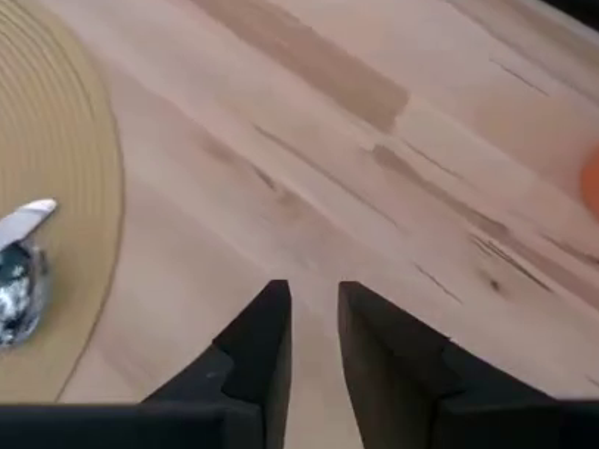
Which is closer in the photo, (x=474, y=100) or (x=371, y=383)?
(x=371, y=383)

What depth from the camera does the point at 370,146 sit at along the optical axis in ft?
0.883

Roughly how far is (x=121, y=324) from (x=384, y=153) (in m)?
0.168

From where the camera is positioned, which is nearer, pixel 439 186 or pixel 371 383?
pixel 371 383

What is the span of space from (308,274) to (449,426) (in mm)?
195

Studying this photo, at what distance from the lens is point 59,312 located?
243mm

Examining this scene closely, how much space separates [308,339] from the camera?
0.800 ft

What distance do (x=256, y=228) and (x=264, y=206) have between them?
13mm

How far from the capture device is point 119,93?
0.275m

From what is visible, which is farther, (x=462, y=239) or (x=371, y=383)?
(x=462, y=239)

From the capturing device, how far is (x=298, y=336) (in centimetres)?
24.4

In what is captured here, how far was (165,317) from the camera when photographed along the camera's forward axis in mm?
245

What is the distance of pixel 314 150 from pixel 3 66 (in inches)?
7.62

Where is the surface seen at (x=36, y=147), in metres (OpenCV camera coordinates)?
(-0.151, -0.044, 0.265)

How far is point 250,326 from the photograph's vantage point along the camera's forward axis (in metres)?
0.080

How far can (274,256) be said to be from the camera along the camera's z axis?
0.254m

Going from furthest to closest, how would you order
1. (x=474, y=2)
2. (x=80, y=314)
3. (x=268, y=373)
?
1. (x=474, y=2)
2. (x=80, y=314)
3. (x=268, y=373)

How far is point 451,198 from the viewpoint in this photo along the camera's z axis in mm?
263

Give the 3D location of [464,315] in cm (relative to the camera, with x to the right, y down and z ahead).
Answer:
(8.4, 4.6, 24.8)

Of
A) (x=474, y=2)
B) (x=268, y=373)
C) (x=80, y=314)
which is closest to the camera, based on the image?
(x=268, y=373)

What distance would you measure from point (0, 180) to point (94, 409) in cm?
27.5

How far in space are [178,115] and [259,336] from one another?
221 mm

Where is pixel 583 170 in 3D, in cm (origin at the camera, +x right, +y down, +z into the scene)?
(15.3, -2.9, 26.4)
